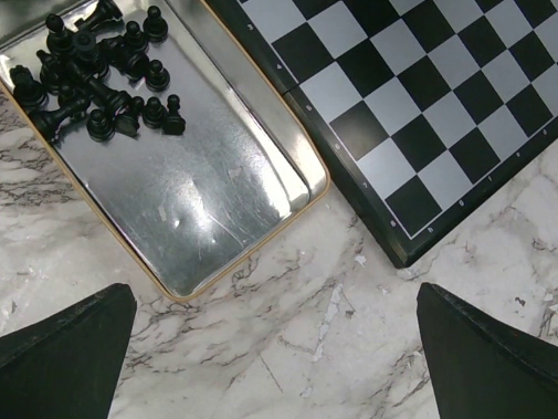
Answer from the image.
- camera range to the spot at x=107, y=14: 30 cm
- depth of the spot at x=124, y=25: 31 cm
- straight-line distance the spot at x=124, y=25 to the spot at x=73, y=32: 3 cm
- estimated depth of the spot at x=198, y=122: 32 cm
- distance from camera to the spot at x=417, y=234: 32 cm
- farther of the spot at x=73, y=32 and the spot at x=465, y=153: The spot at x=465, y=153
